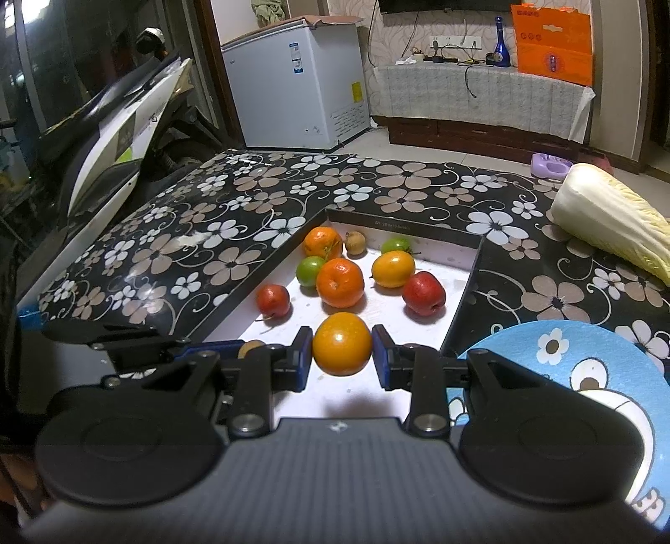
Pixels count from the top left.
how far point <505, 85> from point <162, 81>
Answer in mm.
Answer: 1564 millimeters
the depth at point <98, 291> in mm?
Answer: 364 millimeters
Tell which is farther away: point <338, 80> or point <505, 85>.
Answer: point <338, 80>
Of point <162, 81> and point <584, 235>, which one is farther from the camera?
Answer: point <162, 81>
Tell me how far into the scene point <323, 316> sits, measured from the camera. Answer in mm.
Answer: 270 millimeters
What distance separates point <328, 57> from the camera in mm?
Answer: 1589 millimeters
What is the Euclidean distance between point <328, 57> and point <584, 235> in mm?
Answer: 1804 millimeters
